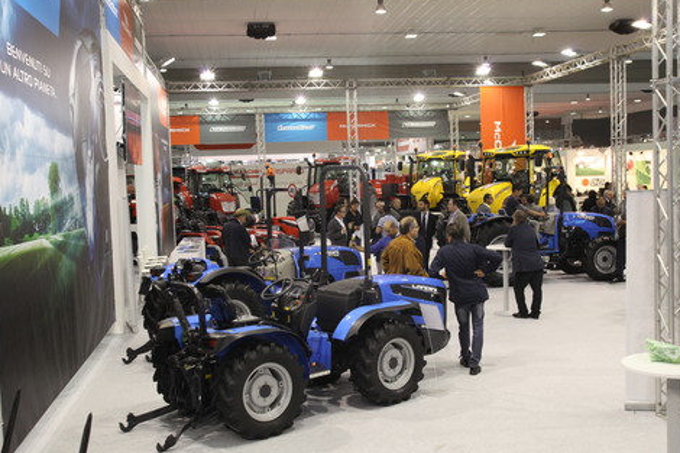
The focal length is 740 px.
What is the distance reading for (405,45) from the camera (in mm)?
17390

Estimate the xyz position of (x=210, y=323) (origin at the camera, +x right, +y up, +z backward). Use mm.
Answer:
(-933, -699, -5345)

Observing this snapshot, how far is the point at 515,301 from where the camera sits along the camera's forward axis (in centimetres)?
960

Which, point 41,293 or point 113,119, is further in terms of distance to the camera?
point 113,119

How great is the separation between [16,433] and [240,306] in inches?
105

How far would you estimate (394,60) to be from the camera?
1946 cm

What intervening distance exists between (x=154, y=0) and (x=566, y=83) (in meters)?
14.2

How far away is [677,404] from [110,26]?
7476 millimetres

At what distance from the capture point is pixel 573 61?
17612 mm

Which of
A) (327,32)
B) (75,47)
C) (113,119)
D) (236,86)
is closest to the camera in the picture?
(75,47)

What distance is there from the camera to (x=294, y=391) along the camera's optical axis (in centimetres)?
472

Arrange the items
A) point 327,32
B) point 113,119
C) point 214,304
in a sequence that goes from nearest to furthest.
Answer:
1. point 214,304
2. point 113,119
3. point 327,32

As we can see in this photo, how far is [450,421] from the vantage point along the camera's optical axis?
16.0 feet

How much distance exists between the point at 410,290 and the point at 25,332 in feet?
9.14

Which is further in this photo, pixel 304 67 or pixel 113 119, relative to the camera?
pixel 304 67

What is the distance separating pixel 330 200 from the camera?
20300mm

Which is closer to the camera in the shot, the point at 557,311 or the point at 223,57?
the point at 557,311

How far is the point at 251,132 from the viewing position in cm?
2323

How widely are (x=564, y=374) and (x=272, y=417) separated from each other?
104 inches

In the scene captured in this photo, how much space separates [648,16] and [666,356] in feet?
45.7

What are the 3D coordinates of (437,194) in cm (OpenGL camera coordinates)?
(236, 77, -1786)

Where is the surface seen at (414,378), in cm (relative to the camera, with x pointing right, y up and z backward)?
(54, -110, -535)

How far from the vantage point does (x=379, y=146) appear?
3565cm
